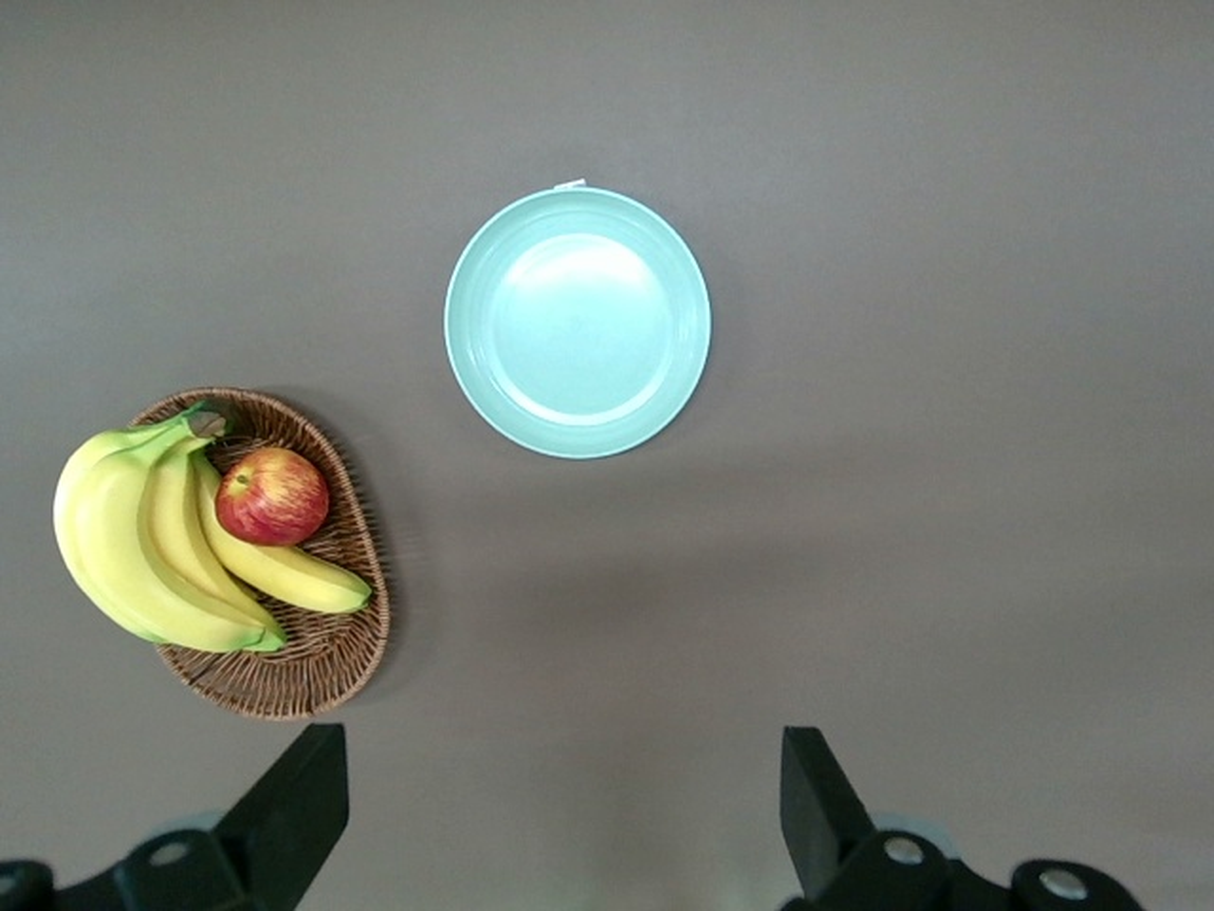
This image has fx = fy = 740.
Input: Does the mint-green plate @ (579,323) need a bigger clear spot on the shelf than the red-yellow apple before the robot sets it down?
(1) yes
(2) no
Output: (1)
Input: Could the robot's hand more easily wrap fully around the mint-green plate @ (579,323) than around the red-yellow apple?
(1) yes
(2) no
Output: (2)
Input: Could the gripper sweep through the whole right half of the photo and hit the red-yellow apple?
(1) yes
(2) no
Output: (2)
